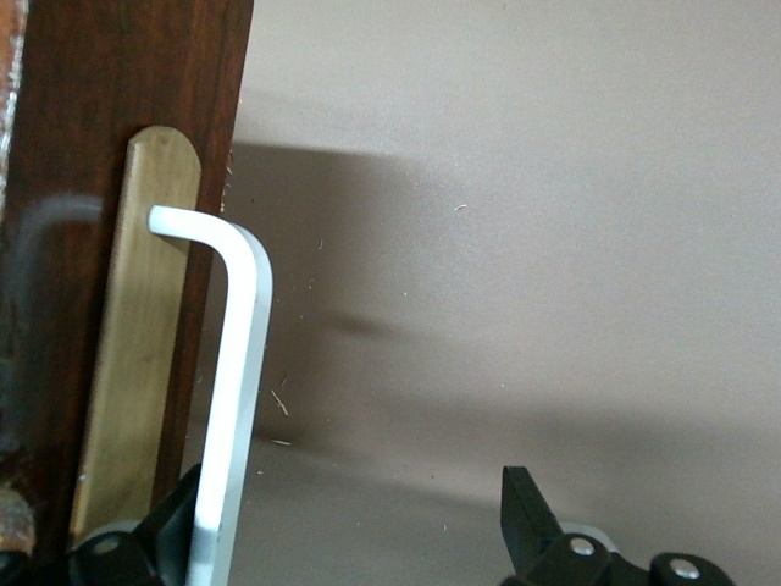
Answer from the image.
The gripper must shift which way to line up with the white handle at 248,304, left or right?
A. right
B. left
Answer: B
